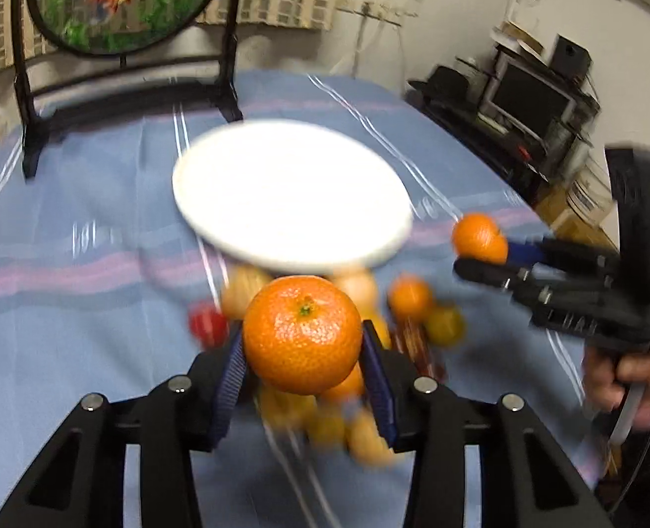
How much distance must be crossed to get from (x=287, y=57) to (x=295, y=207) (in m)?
0.997

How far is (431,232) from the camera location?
349 millimetres

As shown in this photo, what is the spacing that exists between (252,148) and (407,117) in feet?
1.218

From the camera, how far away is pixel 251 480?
0.497 feet

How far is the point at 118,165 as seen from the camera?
30.4cm

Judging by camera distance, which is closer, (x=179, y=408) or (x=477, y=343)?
(x=179, y=408)

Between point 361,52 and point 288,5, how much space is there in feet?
1.505

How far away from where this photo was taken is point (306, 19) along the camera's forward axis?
0.796 metres

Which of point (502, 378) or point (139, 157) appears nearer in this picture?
point (502, 378)

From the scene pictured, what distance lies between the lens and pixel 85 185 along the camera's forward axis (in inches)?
10.66

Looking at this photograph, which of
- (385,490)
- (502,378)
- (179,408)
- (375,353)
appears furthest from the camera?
(502,378)

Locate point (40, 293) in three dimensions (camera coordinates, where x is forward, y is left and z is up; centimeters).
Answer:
(17.6, 24.3, -3.0)

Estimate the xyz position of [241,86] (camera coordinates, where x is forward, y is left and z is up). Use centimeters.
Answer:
(52.0, 16.3, 35.7)

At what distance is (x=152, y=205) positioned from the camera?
28.0 cm

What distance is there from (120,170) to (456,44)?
164.3 centimetres

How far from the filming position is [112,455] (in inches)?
1.89

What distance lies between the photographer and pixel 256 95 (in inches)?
19.63

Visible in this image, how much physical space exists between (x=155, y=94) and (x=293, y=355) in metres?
0.472

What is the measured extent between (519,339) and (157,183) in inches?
17.04

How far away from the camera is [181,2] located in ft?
0.909

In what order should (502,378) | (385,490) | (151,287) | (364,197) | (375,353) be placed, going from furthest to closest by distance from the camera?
(364,197) > (502,378) > (151,287) > (385,490) > (375,353)

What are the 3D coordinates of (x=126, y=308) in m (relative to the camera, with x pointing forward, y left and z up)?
(0.202, 0.156, -0.038)

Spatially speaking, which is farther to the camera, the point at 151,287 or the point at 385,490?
the point at 151,287
